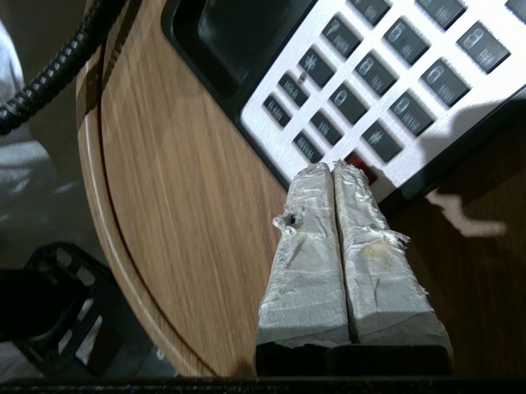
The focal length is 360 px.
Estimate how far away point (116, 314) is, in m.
0.442
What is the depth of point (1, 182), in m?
0.435
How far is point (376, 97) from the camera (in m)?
0.126
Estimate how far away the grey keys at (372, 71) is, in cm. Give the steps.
Physical span ≈ 1.4 cm
Opposite edges: (362, 60), (388, 88)
Apparent span = √((388 − 362)² + (88 − 60)²) = 38 px
Distance = focal length × physical span ÷ apparent span = 360 × 1.4 ÷ 38 = 13.3 cm
